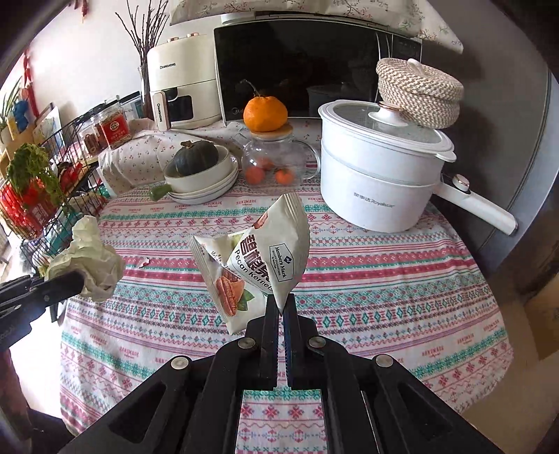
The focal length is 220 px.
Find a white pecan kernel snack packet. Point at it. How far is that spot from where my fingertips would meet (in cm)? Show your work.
Where the fingertips would meet: pixel (282, 304), depth ≈ 12.9 cm
White pecan kernel snack packet: pixel (262, 259), depth ≈ 11.0 cm
Ahead = object depth - fingertip depth = 11.0 - 12.9 = -1.9 cm
Right of the fingertips ≈ -1.0 cm
Down from the fingertips ≈ -3.0 cm
Distance = √(ahead² + right² + down²) = √((-1.9)² + (-1.0)² + (-3.0)²) = 3.7 cm
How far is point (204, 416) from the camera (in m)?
0.043
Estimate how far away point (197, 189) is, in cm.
38.4
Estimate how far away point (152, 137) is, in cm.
49.8
